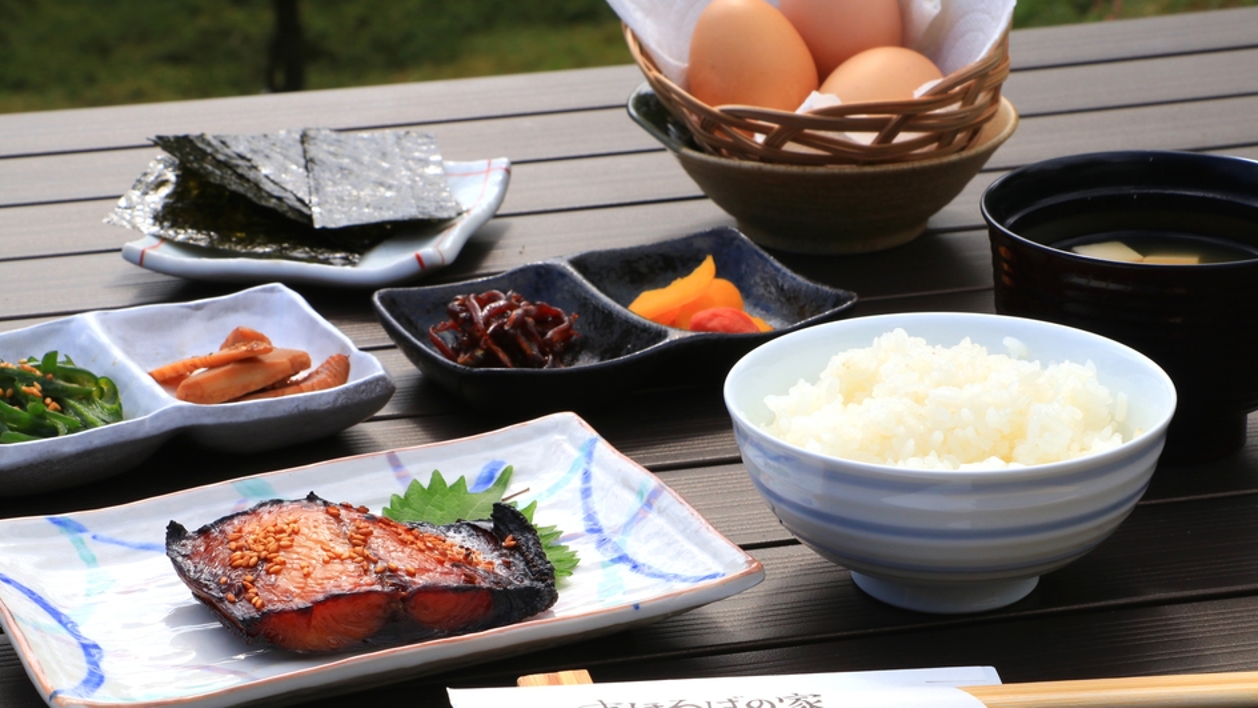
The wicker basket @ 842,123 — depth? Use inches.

25.9

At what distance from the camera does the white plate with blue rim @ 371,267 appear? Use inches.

27.8

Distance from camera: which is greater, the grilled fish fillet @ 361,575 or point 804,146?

point 804,146

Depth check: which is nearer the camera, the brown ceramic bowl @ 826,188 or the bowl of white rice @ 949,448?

bowl of white rice

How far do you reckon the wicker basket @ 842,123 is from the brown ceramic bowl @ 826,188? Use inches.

1.2

